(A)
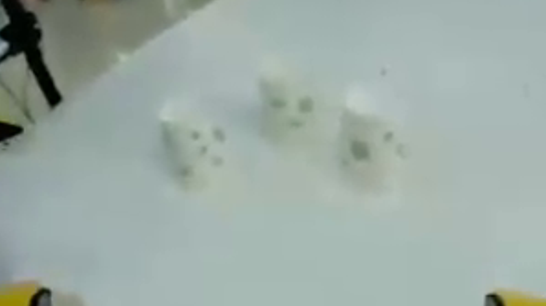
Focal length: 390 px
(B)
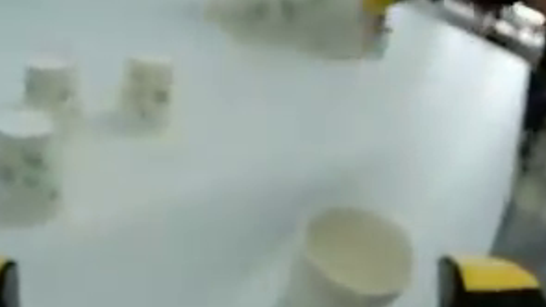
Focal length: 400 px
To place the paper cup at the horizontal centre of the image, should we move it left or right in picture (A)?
left
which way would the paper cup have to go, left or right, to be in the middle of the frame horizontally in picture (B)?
right
